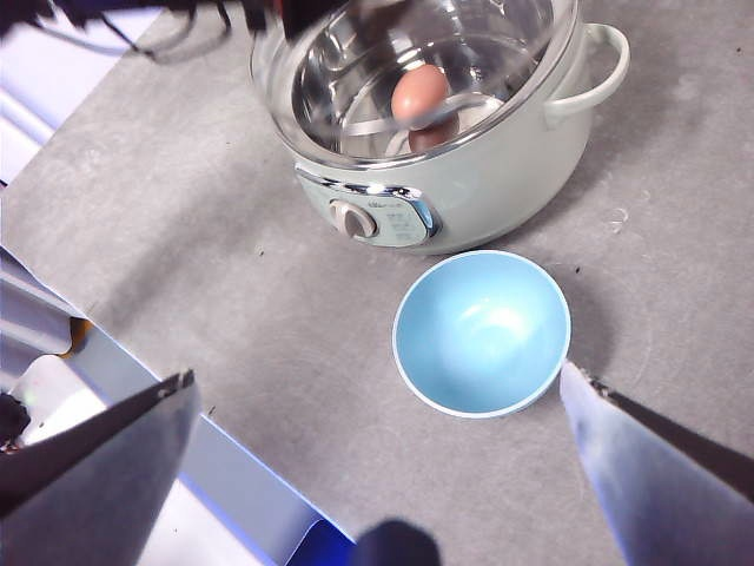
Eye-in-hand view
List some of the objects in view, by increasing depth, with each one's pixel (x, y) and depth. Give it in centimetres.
- light blue bowl: [478, 334]; 40.0 cm
- brown egg: [422, 89]; 43.1 cm
- brown egg: [420, 140]; 45.6 cm

